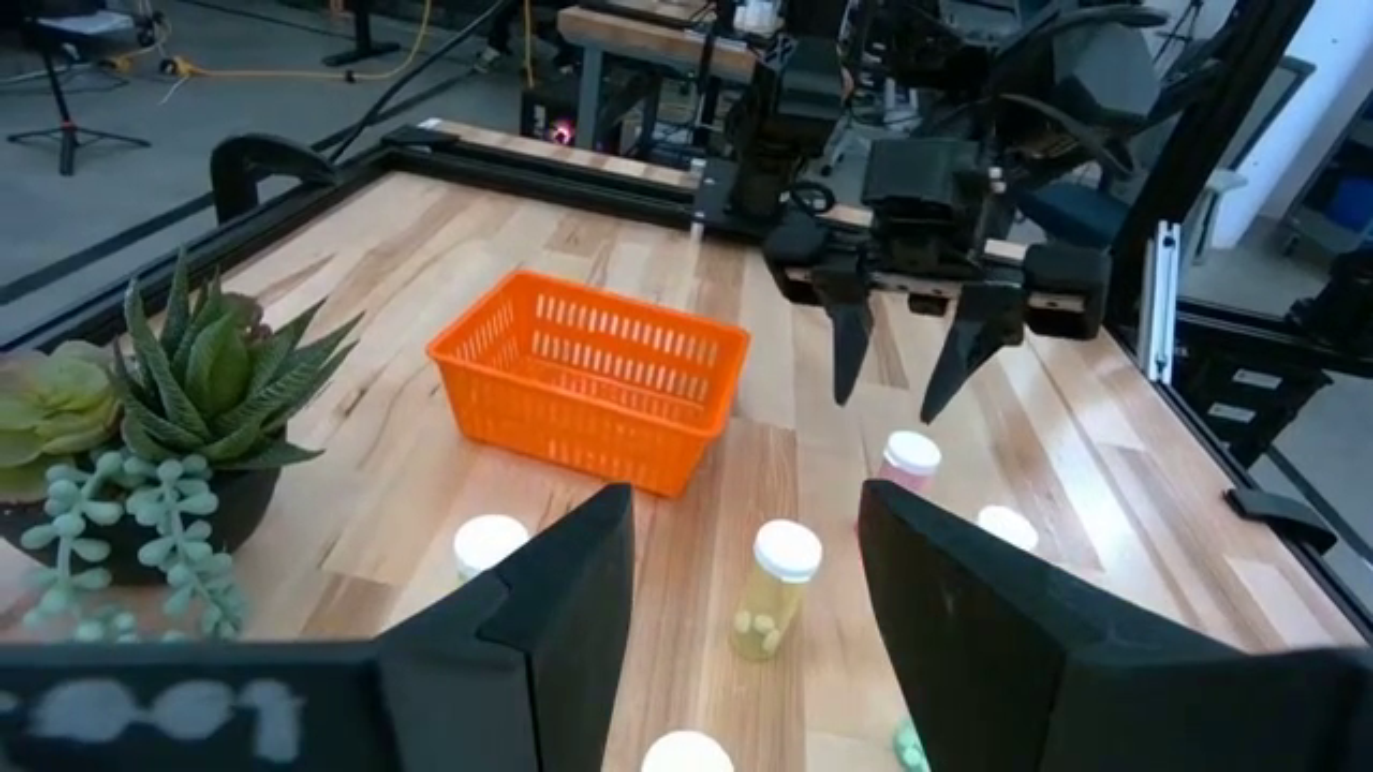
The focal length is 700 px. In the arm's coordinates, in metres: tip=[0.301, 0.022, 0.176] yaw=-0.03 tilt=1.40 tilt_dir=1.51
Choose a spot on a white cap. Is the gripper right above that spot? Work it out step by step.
White cap: pixel (788, 550)
Where the gripper would land: below the picture
Offset right in the picture ≈ 0.047 m
Offset up in the picture ≈ 0.118 m
Picture right, in the arm's axes = (cos(yaw), sin(yaw)) = (cos(-0.03), sin(-0.03)) = (1.000, -0.030)
Picture up, in the arm's axes = (-sin(yaw), cos(yaw)) = (0.030, 1.000)
Move = offset right · picture right + offset up · picture up = 0.047 · (1.000, -0.030) + 0.118 · (0.030, 1.000) = (0.051, 0.117) m
Target = tip + move = (0.301, 0.022) + (0.051, 0.117) = (0.352, 0.139) m
Distance to move = √(0.051² + 0.117²) = 0.128 m
Lined up (within 0.02 m)? 0.128 ≥ 0.02, so no
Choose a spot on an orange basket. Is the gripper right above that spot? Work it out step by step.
Orange basket: pixel (588, 374)
Where the gripper would land: below the picture
Offset right in the picture ≈ -0.050 m
Offset up in the picture ≈ 0.306 m
Picture right, in the arm's axes = (cos(yaw), sin(yaw)) = (cos(-0.03), sin(-0.03)) = (1.000, -0.030)
Picture up, in the arm's axes = (-sin(yaw), cos(yaw)) = (0.030, 1.000)
Move = offset right · picture right + offset up · picture up = -0.050 · (1.000, -0.030) + 0.306 · (0.030, 1.000) = (-0.041, 0.307) m
Target = tip + move = (0.301, 0.022) + (-0.041, 0.307) = (0.260, 0.329) m
Distance to move = √((-0.041)² + 0.307²) = 0.310 m
Lined up (within 0.02 m)? 0.310 ≥ 0.02, so no
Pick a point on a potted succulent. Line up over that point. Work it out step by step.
Potted succulent: pixel (144, 449)
Where the gripper would land: below the picture
Offset right in the picture ≈ -0.181 m
Offset up in the picture ≈ 0.107 m
Picture right, in the arm's axes = (cos(yaw), sin(yaw)) = (cos(-0.03), sin(-0.03)) = (1.000, -0.030)
Picture up, in the arm's axes = (-sin(yaw), cos(yaw)) = (0.030, 1.000)
Move = offset right · picture right + offset up · picture up = -0.181 · (1.000, -0.030) + 0.107 · (0.030, 1.000) = (-0.178, 0.112) m
Target = tip + move = (0.301, 0.022) + (-0.178, 0.112) = (0.123, 0.134) m
Distance to move = √((-0.178)² + 0.112²) = 0.210 m
Lined up before moving (within 0.02 m)? 0.210 ≥ 0.02, so no
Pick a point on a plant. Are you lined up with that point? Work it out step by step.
Plant: pixel (58, 406)
Where the gripper would land: below the picture
Offset right in the picture ≈ -0.217 m
Offset up in the picture ≈ 0.119 m
Picture right, in the arm's axes = (cos(yaw), sin(yaw)) = (cos(-0.03), sin(-0.03)) = (1.000, -0.030)
Picture up, in the arm's axes = (-sin(yaw), cos(yaw)) = (0.030, 1.000)
Move = offset right · picture right + offset up · picture up = -0.217 · (1.000, -0.030) + 0.119 · (0.030, 1.000) = (-0.213, 0.126) m
Target = tip + move = (0.301, 0.022) + (-0.213, 0.126) = (0.088, 0.148) m
Distance to move = √((-0.213)² + 0.126²) = 0.247 m
Lined up (within 0.02 m)? 0.247 ≥ 0.02, so no
